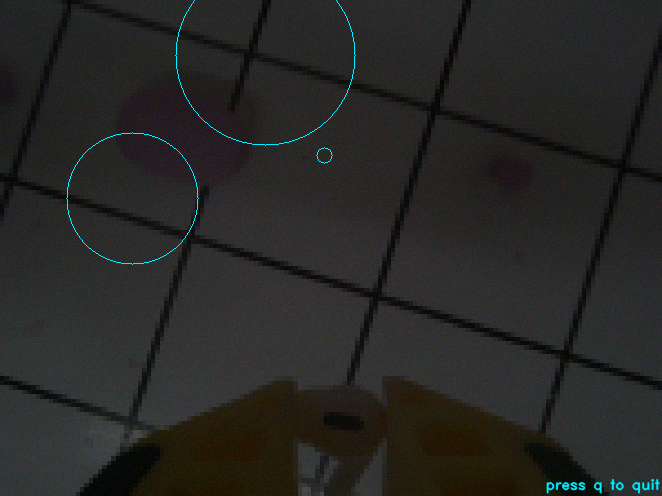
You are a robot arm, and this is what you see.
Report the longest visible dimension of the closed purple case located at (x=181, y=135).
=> approx. 6.2 centimetres
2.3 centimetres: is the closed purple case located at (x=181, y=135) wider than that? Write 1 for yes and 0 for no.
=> 1
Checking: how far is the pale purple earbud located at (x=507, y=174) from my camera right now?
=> approx. 19.5 centimetres
